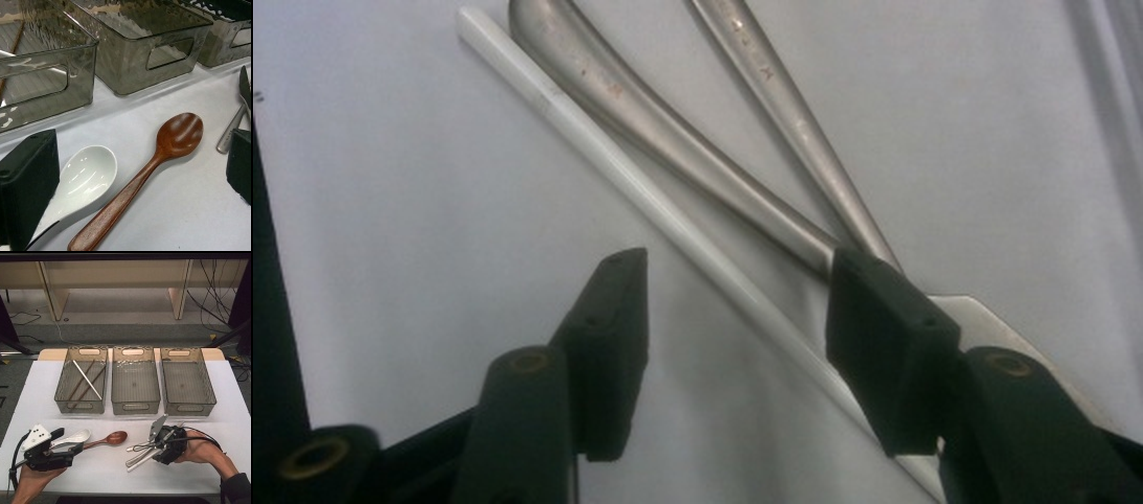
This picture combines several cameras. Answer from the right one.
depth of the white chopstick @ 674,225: 4.9 inches
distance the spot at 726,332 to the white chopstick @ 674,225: 1.3 inches
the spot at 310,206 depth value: 4.7 inches
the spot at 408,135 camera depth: 4.8 inches
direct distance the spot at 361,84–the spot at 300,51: 0.7 inches
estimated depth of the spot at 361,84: 4.8 inches
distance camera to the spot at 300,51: 4.8 inches
